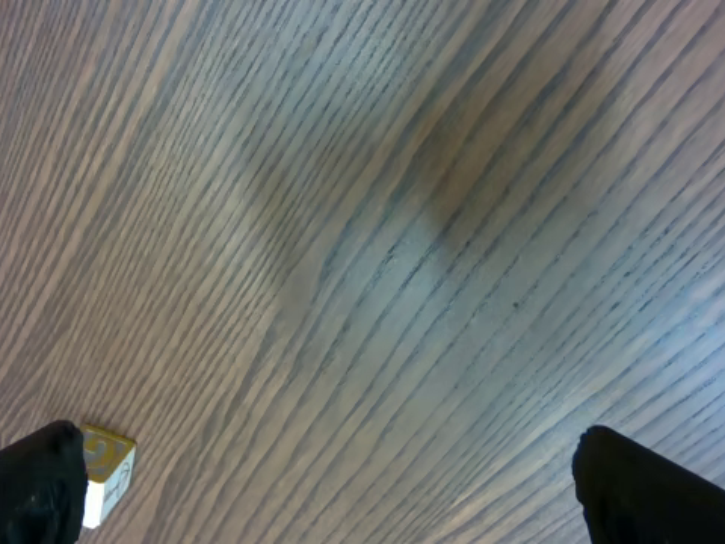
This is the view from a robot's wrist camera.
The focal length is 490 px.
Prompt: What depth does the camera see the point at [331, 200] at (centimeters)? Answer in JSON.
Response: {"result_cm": 19.0}

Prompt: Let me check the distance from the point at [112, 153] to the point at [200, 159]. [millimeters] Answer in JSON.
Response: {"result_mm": 38}

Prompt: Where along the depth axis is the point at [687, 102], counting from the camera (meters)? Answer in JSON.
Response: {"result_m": 0.165}

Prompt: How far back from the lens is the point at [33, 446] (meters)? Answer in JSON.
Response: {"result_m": 0.075}

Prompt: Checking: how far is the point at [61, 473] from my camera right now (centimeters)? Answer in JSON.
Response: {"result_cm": 7.9}

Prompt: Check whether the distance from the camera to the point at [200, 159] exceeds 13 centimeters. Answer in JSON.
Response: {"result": true}

